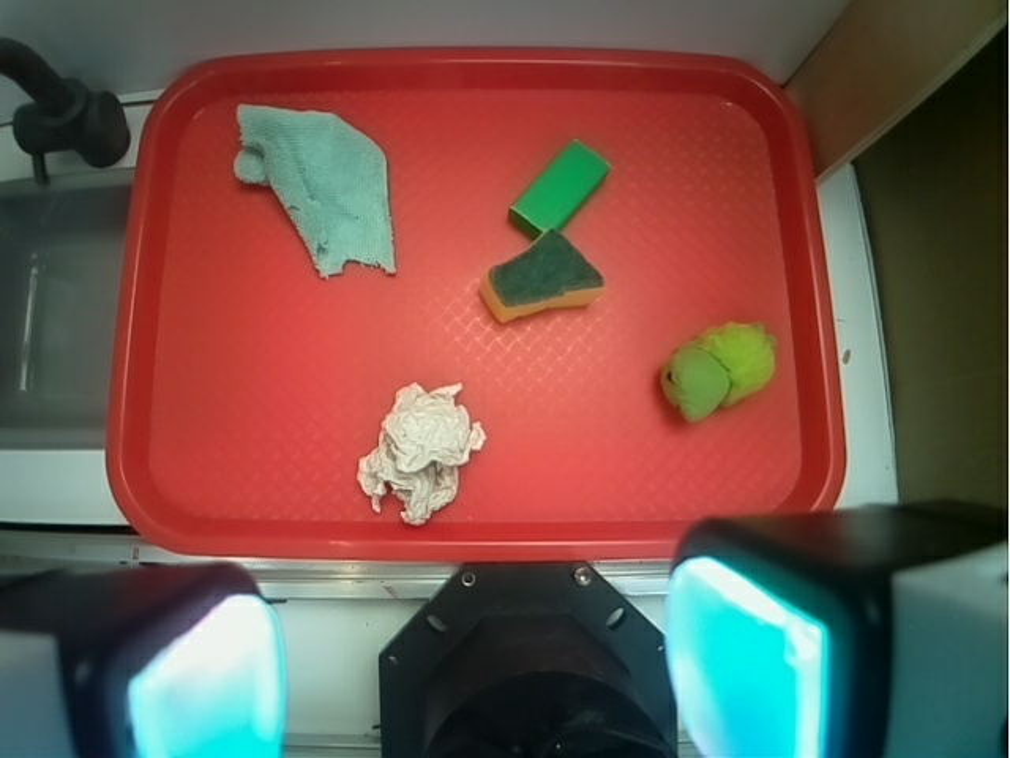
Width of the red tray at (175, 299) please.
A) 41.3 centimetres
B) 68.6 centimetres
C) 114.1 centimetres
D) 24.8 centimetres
A) 41.3 centimetres
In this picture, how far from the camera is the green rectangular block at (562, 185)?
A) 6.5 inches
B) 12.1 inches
B) 12.1 inches
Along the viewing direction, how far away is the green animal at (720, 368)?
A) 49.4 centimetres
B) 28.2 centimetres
B) 28.2 centimetres
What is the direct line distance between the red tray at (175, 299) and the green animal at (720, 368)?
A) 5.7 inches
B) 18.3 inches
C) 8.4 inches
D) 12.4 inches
D) 12.4 inches
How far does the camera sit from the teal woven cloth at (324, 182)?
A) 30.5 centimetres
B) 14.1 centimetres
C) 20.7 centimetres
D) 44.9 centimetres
A) 30.5 centimetres
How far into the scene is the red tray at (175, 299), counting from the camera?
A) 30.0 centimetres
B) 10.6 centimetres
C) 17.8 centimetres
A) 30.0 centimetres
